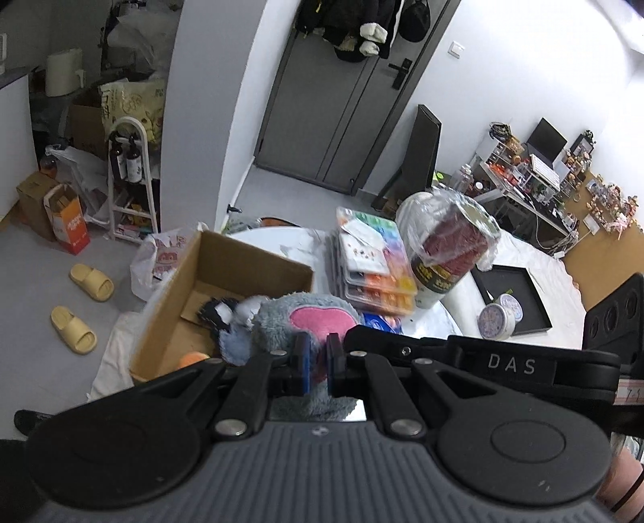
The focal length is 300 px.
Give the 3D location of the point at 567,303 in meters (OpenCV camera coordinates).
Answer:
(1.535, 0.214, 1.362)

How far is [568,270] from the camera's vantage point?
65.84 inches

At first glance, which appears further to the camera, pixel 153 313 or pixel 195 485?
pixel 153 313

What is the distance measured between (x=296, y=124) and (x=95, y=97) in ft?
4.023

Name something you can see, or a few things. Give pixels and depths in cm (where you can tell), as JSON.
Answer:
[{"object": "black tray", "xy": [519, 294]}, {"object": "open cardboard box", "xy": [242, 262], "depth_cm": 37.5}, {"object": "black-and-white plush", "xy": [219, 312], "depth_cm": 35.6}, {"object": "plastic-wrapped cup", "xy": [447, 250], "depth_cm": 43.3}, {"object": "grey plush toy", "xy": [278, 322], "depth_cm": 14.8}, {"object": "round tin", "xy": [499, 318], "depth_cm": 88.4}]

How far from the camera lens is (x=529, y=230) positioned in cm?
188.2

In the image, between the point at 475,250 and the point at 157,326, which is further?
the point at 475,250

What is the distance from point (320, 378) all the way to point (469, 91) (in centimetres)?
196.3

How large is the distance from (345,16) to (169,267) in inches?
53.49

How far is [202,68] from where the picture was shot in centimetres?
69.0

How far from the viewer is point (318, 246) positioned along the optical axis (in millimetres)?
556

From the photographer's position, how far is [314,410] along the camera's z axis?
140 mm

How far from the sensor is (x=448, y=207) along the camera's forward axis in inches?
17.10

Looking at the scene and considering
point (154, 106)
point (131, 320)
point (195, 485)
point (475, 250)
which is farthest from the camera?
point (131, 320)

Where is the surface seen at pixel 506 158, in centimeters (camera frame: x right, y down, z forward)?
(124.1, -72.6, 159.3)

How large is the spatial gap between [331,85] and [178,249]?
4.132ft

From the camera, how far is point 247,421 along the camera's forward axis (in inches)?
2.40

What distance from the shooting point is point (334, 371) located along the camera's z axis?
0.102 m
